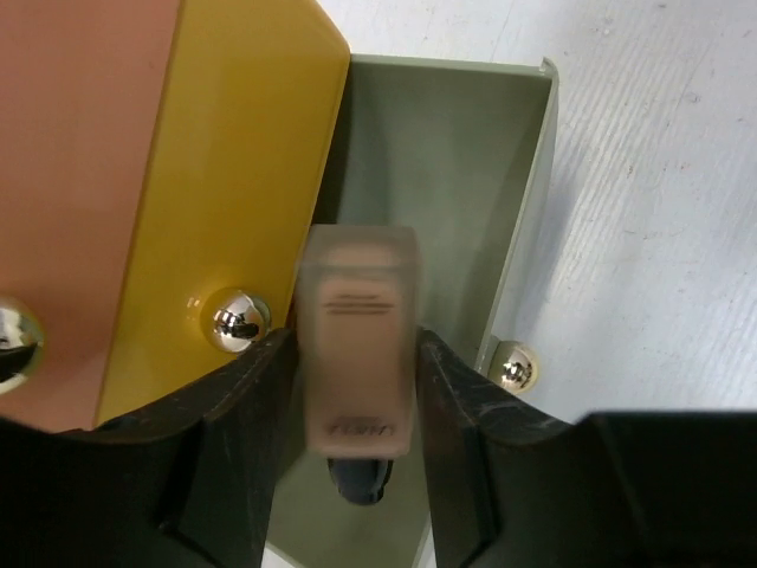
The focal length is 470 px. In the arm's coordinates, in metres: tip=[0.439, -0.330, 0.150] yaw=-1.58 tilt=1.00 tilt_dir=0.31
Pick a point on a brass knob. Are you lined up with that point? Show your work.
Brass knob: at (21, 340)
Spot straight below the gripper: (353, 340)
Gap right in the image ≈ -0.034 m
Gap up in the image ≈ 0.004 m
Image right, in the arm's axes = (cos(yaw), sin(yaw)) = (cos(-1.58), sin(-1.58)) = (-0.009, -1.000)
Image up, in the arm's axes = (-sin(yaw), cos(yaw)) = (1.000, -0.009)
Move = gap right * image right + gap up * image up = -0.034 * (-0.009, -1.000) + 0.004 * (1.000, -0.009) = (0.004, 0.034) m
New position = tip + move = (0.439, -0.330) + (0.004, 0.034) = (0.443, -0.296) m
Distance to move = sqrt(0.004^2 + 0.034^2) = 0.034 m
Lined up (within 0.02 m)? 0.034 >= 0.02, so no
